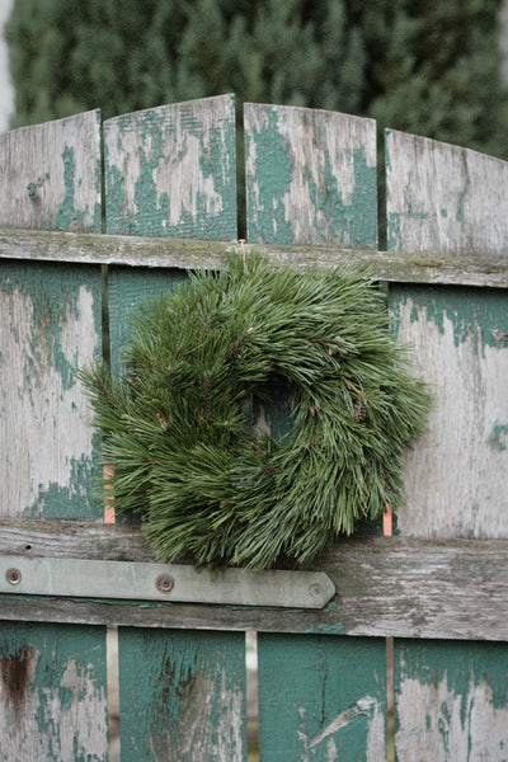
[request] The pine wreath at column 216, row 433 width? Tell me briefly.
[reply] About 12.7 inches across.
